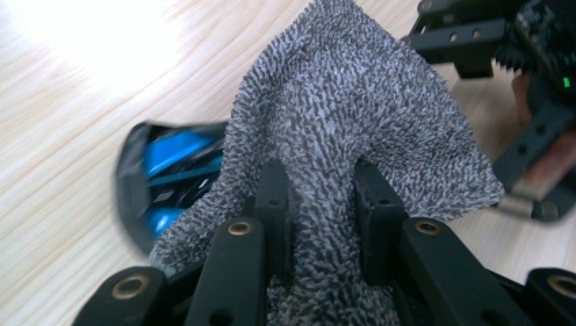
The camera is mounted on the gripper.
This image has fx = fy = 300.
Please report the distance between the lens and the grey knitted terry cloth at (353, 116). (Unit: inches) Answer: around 3 in
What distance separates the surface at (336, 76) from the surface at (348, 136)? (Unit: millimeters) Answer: around 20 mm
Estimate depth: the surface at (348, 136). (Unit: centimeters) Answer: around 9 cm
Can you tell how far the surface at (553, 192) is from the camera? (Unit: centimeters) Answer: around 12 cm
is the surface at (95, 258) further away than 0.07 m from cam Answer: yes
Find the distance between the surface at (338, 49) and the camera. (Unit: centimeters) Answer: around 10 cm
